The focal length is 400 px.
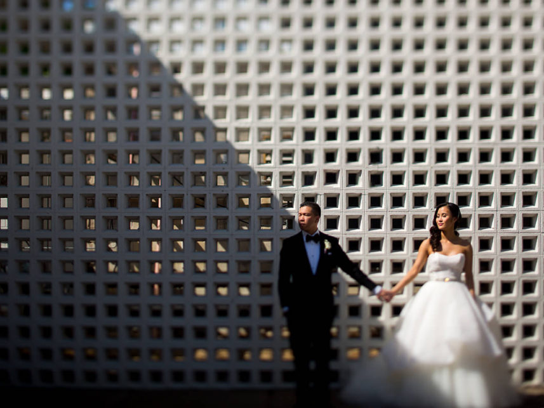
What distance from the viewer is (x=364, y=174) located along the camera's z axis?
4.70m

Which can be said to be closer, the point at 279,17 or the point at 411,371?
the point at 411,371

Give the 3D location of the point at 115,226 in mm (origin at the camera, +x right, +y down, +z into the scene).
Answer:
(-1894, 268, 4873)

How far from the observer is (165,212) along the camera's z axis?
4738 millimetres

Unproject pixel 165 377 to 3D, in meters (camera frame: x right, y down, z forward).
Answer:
(-1.26, 2.06, 4.78)

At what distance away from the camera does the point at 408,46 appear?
15.6 feet

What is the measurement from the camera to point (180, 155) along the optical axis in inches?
189

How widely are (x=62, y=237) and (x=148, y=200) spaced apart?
111 cm

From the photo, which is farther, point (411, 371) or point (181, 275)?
point (181, 275)

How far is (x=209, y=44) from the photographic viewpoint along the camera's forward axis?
187 inches

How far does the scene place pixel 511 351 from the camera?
4751 mm

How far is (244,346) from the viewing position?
15.7 ft

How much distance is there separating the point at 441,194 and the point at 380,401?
7.74 feet

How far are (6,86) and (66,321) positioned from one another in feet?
9.53

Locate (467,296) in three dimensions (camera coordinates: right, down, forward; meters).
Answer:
(1.89, 0.90, 3.91)

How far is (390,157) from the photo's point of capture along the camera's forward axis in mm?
4708

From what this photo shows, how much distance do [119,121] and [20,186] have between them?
1412mm

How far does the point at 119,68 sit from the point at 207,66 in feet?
3.48

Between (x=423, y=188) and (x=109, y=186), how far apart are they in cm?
368

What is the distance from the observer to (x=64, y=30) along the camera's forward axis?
485cm
